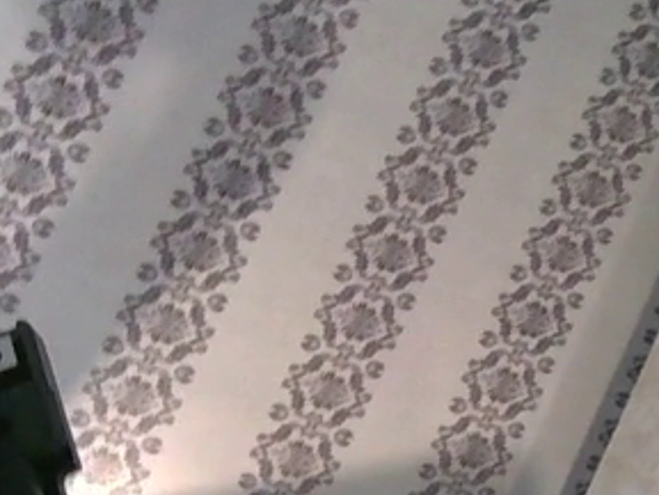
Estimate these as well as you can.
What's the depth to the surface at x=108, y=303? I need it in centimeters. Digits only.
68.9
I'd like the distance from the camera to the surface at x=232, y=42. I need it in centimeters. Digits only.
69.0
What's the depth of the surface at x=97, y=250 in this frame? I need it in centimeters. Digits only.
68.6
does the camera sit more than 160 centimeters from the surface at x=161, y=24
Nope
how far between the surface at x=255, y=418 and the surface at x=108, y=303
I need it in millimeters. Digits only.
140
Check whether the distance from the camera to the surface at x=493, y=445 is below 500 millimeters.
Nope
